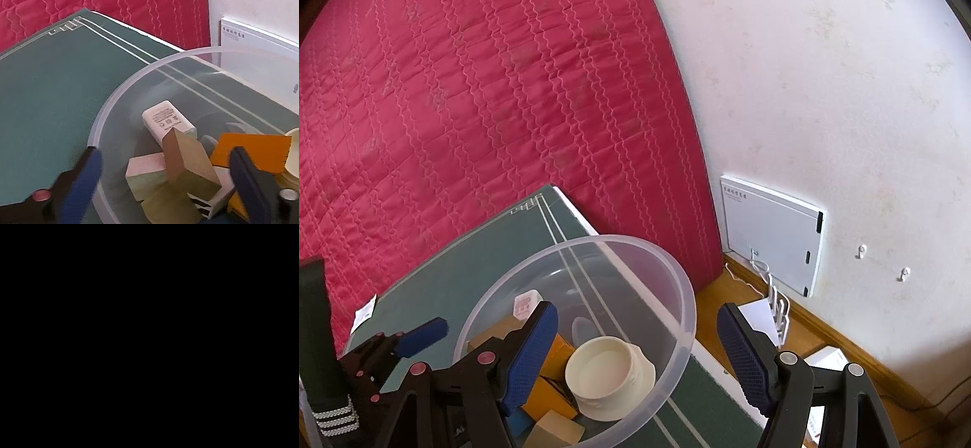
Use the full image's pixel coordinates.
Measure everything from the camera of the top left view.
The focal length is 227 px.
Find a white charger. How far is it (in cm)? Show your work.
Pixel: (165, 121)
Edge pixels: (153, 137), (183, 115)
Apparent size = sqrt((183 - 153)**2 + (137 - 115)**2) = 37 px
Actual size ~ 3.1 cm
Distance = focal length * actual size / apparent size = 227 * 3.1 / 37 = 19.0 cm
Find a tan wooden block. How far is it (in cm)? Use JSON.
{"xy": [189, 158], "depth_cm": 12.2}
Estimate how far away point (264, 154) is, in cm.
13.6
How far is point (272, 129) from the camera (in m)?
0.193
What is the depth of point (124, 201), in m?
0.140
